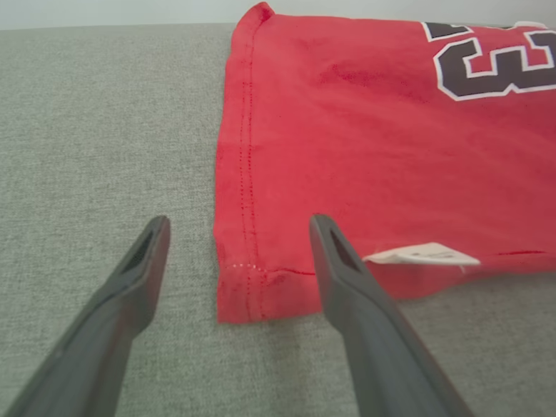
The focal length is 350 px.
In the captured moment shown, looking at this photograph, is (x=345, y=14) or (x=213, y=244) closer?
(x=213, y=244)

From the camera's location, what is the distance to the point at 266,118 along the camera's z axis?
214 mm

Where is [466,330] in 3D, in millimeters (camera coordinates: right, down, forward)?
(76, 49, 146)

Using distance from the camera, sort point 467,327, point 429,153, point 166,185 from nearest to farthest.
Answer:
1. point 467,327
2. point 166,185
3. point 429,153

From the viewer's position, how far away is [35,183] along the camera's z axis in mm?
163

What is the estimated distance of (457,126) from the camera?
8.98 inches

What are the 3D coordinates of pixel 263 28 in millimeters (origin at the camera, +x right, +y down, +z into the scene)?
(-13, -153, 297)

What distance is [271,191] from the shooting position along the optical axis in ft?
0.568

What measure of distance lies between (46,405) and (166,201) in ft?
0.395

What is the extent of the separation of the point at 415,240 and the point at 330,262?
0.094 metres

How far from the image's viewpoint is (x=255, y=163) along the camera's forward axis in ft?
0.603

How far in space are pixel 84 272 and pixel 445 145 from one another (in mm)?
205

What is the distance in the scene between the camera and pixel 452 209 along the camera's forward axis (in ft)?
0.612

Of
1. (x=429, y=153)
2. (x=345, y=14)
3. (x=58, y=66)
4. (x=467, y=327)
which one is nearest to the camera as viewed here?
(x=467, y=327)

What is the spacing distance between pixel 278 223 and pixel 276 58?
0.523ft

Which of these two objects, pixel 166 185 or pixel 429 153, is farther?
pixel 429 153

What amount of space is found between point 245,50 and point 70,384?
0.861 feet

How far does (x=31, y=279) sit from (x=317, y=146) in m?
0.158

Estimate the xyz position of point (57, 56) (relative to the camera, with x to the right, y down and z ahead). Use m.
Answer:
(-0.182, -0.127, 0.268)

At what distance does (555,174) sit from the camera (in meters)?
0.208

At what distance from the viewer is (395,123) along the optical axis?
0.726 ft

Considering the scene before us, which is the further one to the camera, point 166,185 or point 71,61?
point 71,61

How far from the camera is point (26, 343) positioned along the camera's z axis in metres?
0.116
